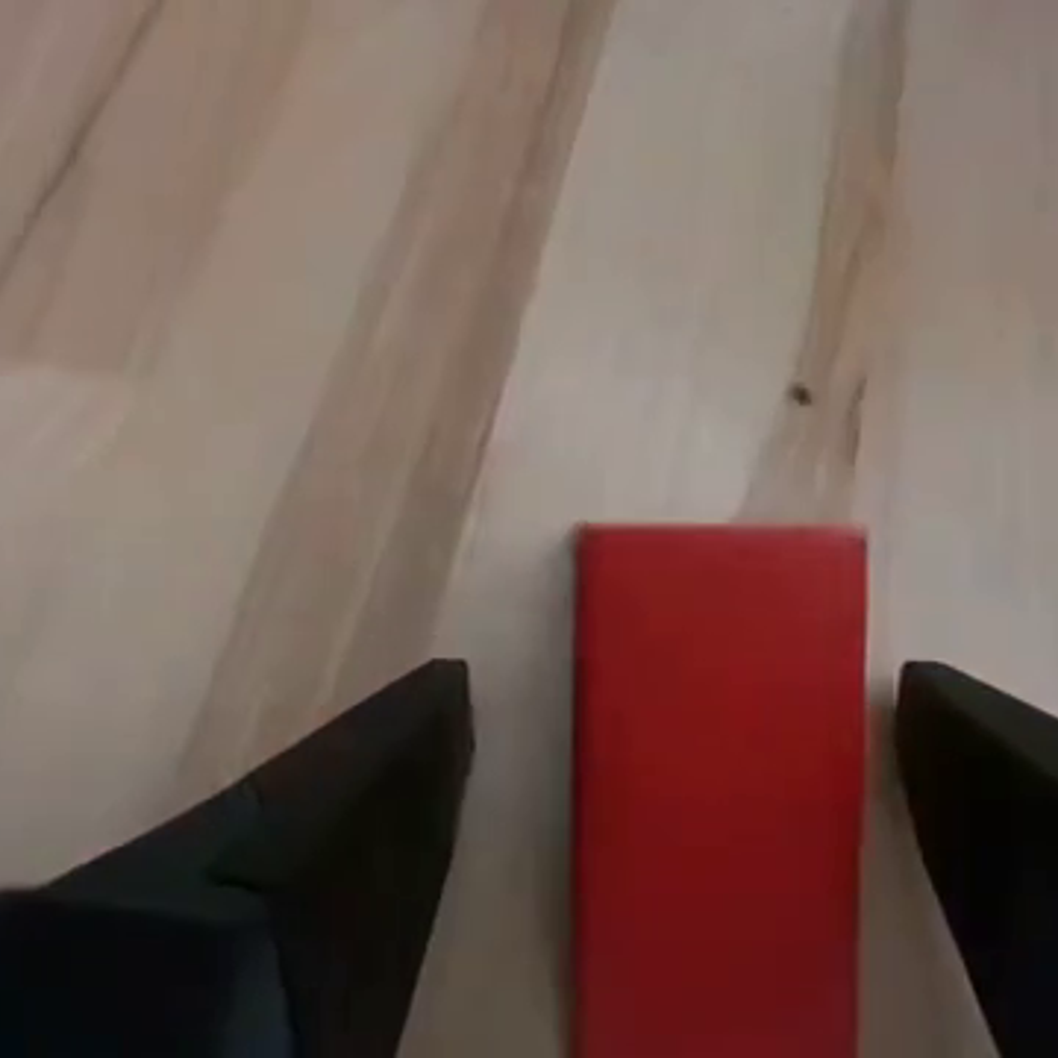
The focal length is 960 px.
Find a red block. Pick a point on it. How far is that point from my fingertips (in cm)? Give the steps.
Where the fingertips would meet: pixel (689, 697), depth ≈ 10.9 cm
Red block: pixel (721, 612), depth ≈ 9.6 cm
Forward = object depth − fingertip depth = 9.6 − 10.9 = -1.3 cm
Right of the fingertips ≈ 0.2 cm
Down from the fingertips ≈ -1.1 cm
Straight-line distance = √(forward² + right² + down²) = √((-1.3)² + 0.2² + (-1.1)²) = 1.7 cm
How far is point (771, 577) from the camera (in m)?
0.096
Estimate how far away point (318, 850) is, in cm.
6.5
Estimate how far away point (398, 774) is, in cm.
8.0
